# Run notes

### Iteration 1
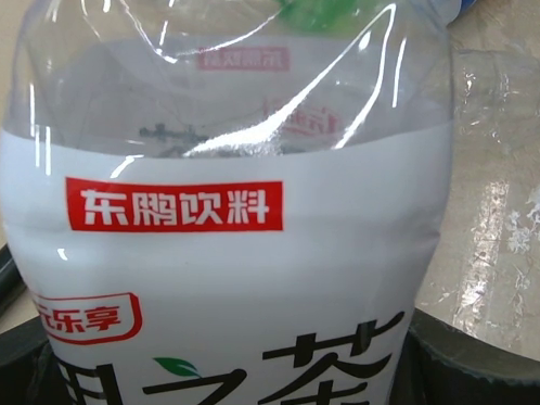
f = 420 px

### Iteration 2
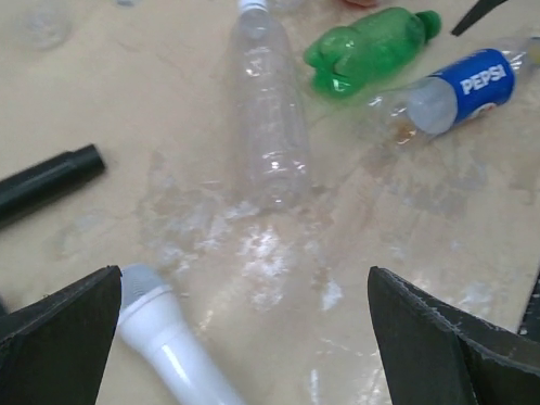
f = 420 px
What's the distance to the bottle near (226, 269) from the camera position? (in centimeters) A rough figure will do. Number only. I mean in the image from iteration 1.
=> 6
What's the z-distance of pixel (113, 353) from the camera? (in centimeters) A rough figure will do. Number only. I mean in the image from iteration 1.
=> 6
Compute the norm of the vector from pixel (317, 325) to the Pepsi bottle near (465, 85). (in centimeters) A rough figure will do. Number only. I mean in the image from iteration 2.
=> 23
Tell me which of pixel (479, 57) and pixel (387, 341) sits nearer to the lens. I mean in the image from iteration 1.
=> pixel (387, 341)
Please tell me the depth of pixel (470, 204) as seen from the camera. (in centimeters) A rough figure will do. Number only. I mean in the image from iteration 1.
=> 30
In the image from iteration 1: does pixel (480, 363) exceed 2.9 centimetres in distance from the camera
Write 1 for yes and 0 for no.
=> 1
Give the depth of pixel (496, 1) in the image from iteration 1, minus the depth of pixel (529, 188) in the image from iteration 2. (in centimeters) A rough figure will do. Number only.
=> -5
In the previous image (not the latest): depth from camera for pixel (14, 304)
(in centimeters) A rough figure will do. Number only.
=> 34
